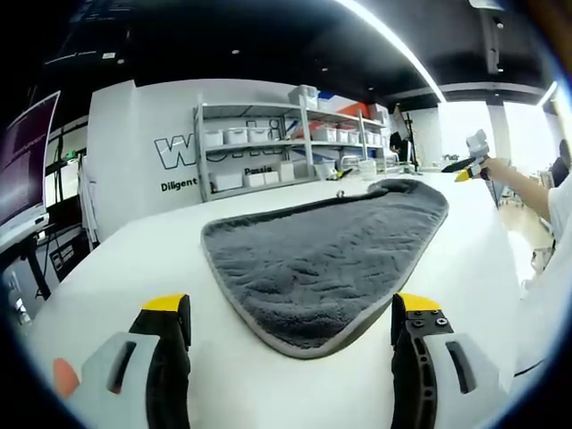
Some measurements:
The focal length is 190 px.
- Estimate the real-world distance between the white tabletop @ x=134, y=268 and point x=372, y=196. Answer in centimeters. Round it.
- 61 cm
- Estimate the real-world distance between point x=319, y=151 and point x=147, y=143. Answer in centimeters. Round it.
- 308 cm
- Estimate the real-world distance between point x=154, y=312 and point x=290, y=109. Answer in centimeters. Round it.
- 302 cm
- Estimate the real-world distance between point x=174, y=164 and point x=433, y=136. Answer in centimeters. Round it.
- 677 cm
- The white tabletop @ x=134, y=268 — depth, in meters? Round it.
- 0.23 m
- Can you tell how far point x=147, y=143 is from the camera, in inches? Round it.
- 76 in
